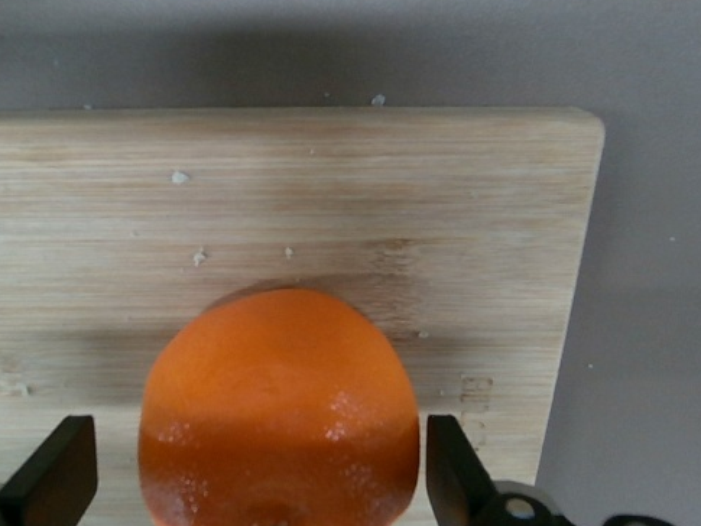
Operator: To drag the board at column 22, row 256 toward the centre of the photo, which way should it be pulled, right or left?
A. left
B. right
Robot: B
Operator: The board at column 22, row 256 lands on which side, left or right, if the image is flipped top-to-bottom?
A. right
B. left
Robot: B
